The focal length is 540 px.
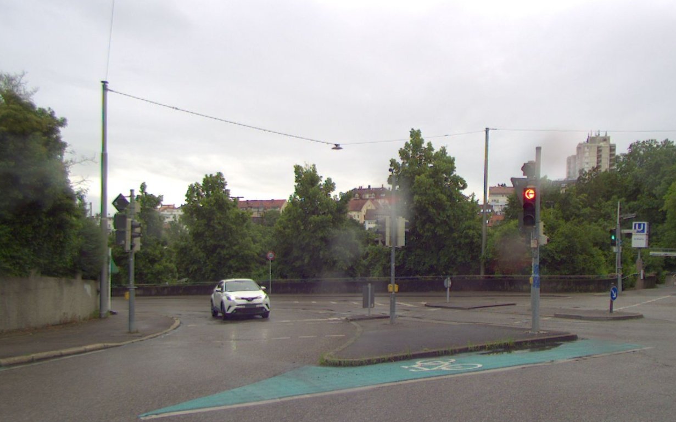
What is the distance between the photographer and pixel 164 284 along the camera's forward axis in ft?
149

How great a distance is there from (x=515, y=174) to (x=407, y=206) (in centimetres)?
2445

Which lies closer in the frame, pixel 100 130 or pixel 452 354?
pixel 452 354

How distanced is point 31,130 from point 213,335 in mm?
6778

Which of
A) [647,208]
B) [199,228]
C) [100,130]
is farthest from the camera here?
[647,208]

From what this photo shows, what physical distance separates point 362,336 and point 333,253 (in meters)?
27.7

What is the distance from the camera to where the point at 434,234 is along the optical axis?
34.6m

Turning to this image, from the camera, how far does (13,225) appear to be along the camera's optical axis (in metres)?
14.7

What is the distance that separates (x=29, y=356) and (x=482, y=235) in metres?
26.7

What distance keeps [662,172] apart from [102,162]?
3028 inches

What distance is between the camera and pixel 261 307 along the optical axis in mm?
20279

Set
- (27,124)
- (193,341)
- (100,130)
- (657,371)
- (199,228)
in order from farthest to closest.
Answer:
(199,228)
(100,130)
(27,124)
(193,341)
(657,371)

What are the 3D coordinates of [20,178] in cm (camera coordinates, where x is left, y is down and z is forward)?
(796, -76, 1389)

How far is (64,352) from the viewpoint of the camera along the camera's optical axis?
10.6m

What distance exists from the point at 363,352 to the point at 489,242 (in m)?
24.1

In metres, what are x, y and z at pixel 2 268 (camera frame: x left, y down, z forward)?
(8.95, 1.50, 14.60)

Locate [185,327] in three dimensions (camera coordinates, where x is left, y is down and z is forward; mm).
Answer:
(4524, 3352, 15954)

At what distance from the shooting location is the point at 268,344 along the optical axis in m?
11.0

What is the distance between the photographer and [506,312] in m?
17.0

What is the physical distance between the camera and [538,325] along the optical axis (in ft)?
40.4

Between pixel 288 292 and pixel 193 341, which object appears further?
pixel 288 292

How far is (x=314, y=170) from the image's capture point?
42.0 meters

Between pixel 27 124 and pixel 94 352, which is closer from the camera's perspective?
pixel 94 352
